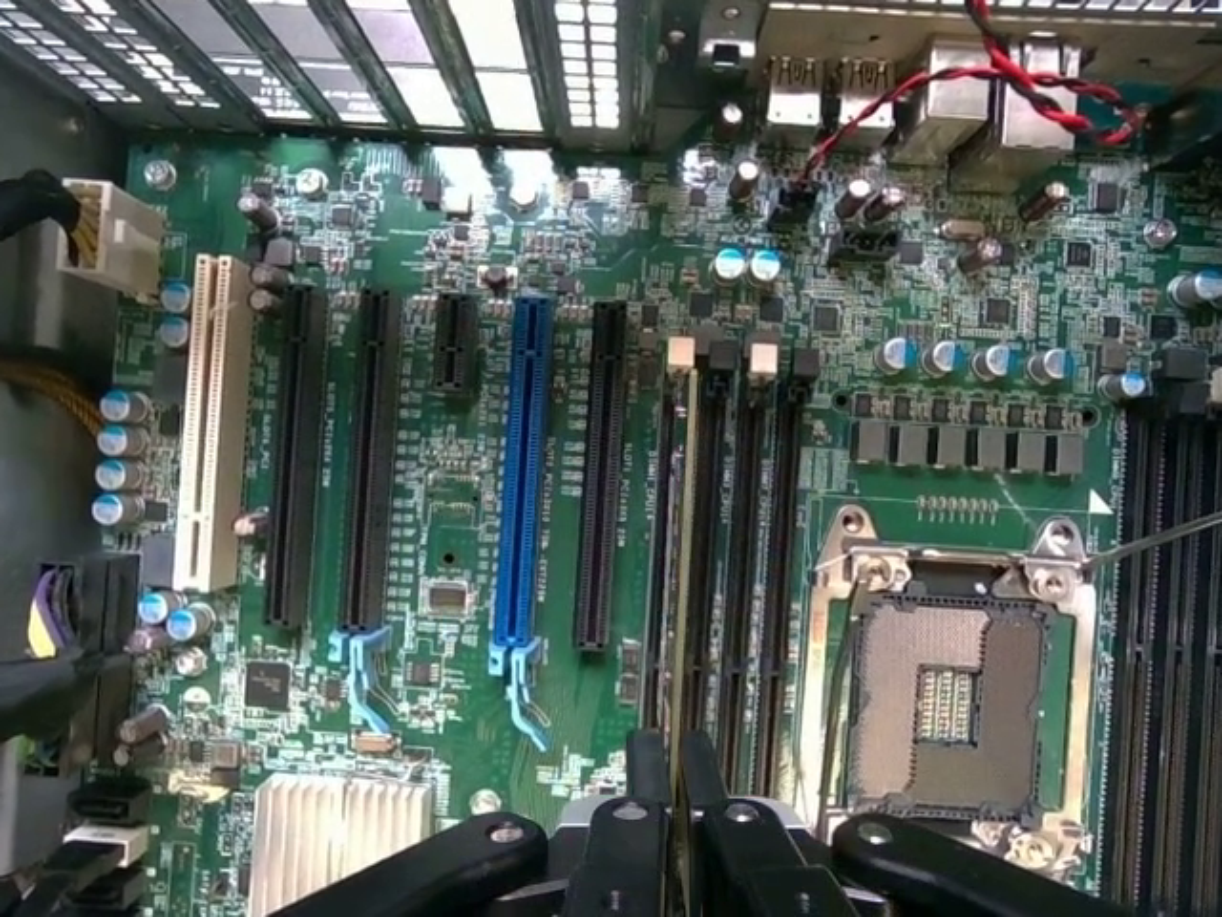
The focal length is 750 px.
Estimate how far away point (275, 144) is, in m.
0.206
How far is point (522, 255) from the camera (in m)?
0.205
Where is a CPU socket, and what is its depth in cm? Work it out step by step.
Location: (949, 700)
Edges: (800, 680), (1092, 698)
Span in the image = √((1092 − 800)² + (698 − 680)²) = 293 px
Real span ≈ 7.9 cm
Distance = focal length × real span ÷ span in the image = 750 × 7.9 ÷ 293 = 20.2 cm
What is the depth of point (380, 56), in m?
0.168
